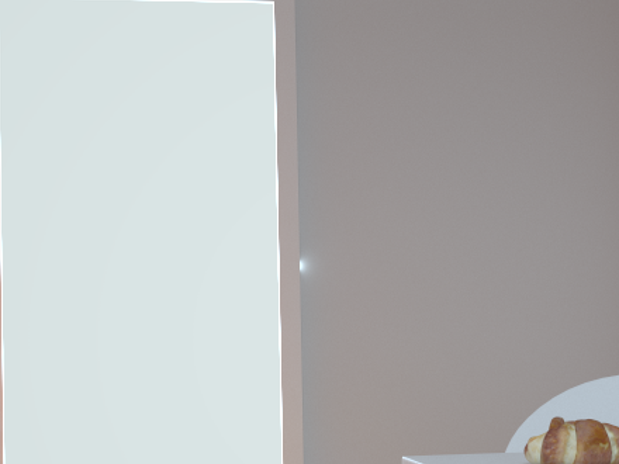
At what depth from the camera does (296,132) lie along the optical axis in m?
3.95

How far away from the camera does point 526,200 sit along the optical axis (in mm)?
4075

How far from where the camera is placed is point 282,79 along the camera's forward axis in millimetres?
3958

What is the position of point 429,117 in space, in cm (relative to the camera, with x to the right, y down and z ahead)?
(39, -37, 405)

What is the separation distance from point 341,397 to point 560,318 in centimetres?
77

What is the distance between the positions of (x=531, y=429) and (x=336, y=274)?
2.05 m

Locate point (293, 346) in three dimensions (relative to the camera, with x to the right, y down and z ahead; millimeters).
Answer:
(-50, 359, 3883)

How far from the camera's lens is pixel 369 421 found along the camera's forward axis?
12.9 ft

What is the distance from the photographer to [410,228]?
13.1 feet

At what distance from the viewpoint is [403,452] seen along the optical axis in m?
3.93

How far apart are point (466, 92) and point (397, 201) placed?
1.40ft

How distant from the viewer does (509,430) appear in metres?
3.99

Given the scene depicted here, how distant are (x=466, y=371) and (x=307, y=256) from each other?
2.08ft

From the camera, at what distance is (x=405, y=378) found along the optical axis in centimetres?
396

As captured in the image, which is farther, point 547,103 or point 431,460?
point 547,103

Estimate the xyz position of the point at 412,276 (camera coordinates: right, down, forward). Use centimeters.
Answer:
(33, 14, 399)

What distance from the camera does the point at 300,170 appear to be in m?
3.97

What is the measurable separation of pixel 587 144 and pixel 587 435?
9.25ft

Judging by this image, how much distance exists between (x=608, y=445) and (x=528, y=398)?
104 inches

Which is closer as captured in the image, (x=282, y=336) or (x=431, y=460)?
(x=431, y=460)

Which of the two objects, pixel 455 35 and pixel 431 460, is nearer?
pixel 431 460
